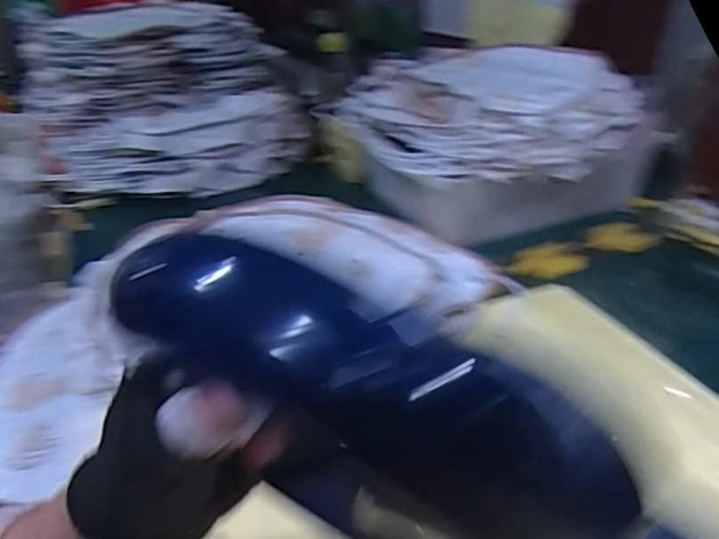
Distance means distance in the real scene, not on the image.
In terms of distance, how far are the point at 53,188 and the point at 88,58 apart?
27.6 cm

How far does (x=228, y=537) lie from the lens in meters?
0.448

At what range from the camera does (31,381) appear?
0.606 meters

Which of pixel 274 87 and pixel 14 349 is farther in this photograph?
pixel 274 87

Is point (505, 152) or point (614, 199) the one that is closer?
point (505, 152)

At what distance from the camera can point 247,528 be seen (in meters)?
0.452

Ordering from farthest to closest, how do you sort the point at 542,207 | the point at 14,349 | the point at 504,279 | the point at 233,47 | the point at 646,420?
the point at 233,47, the point at 542,207, the point at 504,279, the point at 14,349, the point at 646,420

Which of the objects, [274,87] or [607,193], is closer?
[607,193]

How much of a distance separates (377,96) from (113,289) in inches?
22.74

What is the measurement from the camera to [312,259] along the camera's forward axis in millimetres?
837

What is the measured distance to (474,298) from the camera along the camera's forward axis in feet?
2.546

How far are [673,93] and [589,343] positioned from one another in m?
0.484

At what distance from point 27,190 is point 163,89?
341 mm

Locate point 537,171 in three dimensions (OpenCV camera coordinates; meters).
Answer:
(0.256, -0.141, 0.809)

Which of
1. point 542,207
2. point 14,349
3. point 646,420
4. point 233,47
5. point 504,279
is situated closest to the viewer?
point 646,420

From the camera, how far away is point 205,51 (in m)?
1.199

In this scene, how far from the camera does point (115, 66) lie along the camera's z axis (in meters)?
1.109

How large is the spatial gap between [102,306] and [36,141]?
831 mm

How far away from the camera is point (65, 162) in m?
1.053

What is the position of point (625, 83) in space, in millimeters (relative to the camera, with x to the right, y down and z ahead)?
(429, -300, 905)

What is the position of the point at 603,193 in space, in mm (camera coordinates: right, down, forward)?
(382, -119, 879)

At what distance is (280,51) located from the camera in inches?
75.67

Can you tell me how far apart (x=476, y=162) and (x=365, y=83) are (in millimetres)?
374
